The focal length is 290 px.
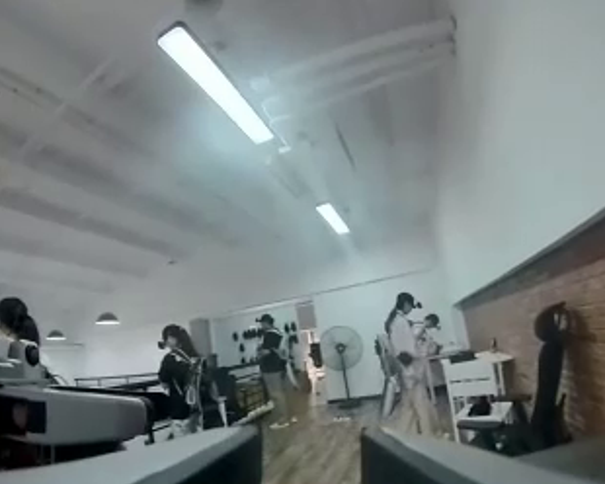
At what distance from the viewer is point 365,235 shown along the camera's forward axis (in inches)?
203.60

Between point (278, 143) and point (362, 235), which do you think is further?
point (362, 235)

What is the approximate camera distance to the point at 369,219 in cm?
514.4

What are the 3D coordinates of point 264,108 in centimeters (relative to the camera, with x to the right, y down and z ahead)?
(-26.5, -93.6, 200.1)

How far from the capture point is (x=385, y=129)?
9.569 ft

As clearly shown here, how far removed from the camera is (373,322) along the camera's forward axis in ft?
15.706

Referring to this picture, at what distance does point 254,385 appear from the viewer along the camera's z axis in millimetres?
4024

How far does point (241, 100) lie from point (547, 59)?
179.1 cm

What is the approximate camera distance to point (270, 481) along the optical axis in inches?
82.66

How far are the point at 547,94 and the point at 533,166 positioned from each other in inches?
14.49

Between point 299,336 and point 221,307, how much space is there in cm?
148.4

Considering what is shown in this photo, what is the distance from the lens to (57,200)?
3231mm

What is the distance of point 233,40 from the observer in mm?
1882

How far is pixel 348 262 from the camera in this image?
5.141 meters

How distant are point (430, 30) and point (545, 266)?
5.063ft

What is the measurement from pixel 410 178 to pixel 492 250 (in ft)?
6.755

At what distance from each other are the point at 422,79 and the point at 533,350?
231.7 cm

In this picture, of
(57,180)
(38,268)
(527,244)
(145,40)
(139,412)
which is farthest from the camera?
(38,268)

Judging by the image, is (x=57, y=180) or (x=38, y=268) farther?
(x=38, y=268)

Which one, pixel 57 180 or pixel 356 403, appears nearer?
pixel 57 180

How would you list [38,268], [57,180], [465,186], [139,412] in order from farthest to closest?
1. [38,268]
2. [57,180]
3. [465,186]
4. [139,412]

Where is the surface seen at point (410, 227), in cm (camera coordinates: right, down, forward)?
(186.8, -28.0, 493.8)

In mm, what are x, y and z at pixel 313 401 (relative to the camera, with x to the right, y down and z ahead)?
(188, 2872, 4830)
